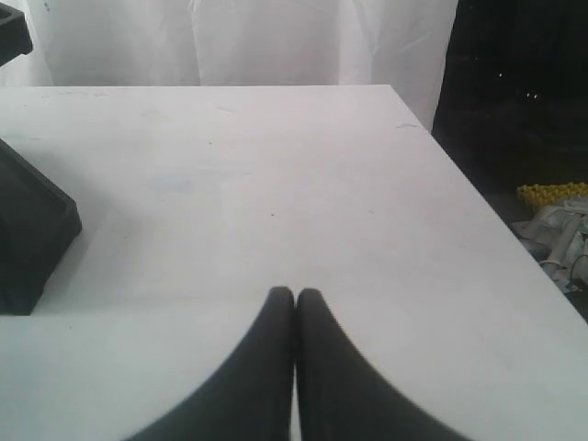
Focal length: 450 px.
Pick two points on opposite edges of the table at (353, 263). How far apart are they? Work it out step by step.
True span ≈ 38.7 cm
Opposite edges: (62, 263), (535, 263)
Span in pixels = 535 − 62 = 473 px
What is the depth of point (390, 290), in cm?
34.7
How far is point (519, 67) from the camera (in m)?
1.463
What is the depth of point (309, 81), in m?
0.772
